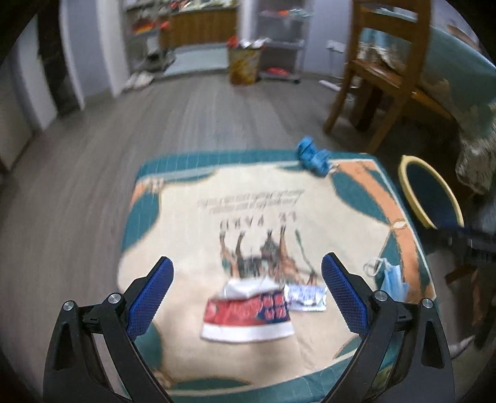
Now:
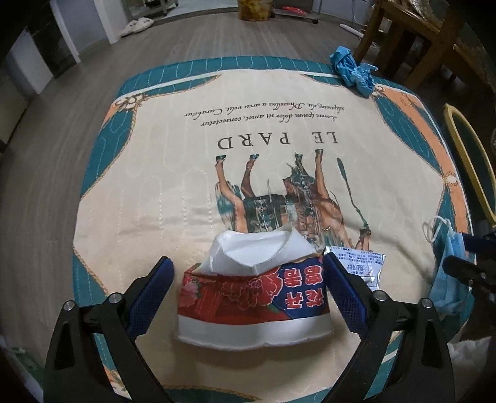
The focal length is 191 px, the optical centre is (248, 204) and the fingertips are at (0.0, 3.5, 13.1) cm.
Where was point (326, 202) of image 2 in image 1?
[286, 259]
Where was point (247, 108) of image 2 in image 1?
[238, 198]
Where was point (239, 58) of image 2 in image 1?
[231, 155]
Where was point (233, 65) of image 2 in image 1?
[227, 161]
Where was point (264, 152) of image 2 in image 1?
[248, 230]
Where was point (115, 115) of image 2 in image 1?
[144, 195]
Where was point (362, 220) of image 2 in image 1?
[311, 268]
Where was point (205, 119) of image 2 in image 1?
[210, 206]
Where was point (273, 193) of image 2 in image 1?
[254, 256]
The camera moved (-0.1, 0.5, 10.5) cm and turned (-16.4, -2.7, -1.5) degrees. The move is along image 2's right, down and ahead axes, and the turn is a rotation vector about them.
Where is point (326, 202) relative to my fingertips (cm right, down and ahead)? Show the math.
Same point in image 1: (286, 259)
Lens distortion: small
Without the rotation = (286, 259) rotated by (16.4, 2.7, 1.5) degrees = (293, 204)
Parallax in x = 293 - 326 = -33 px
Pixels from centre = 293 - 248 = 45 px
Depth = (focal length * move right - pixels from centre * move ahead) / parallax = (191 * (-0.1) - 45 * 10.5) / (-33) = (-19.1 - 472.5) / (-33) = -491.6 / (-33) = 14.9 cm
Right of the camera ~ 6.4 cm
Down from the camera ~ -0.2 cm
Offset = (right, down, depth) - fingertips = (6.4, -0.2, 14.9) - (0.0, 3.5, 13.1) = (6.4, -3.7, 1.8) cm
Between the fingers? no
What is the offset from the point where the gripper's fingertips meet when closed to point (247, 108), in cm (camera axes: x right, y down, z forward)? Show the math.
Same point in image 1: (238, 198)
Lens distortion: too large to triangulate
Depth by eye ~ 16.7 cm
Right of the camera ~ -0.1 cm
Down from the camera ~ -9.3 cm
Offset = (right, down, depth) - fingertips = (-0.1, -9.3, 16.7) - (0.0, 3.5, 13.1) = (-0.1, -12.8, 3.6) cm
Between the fingers? no
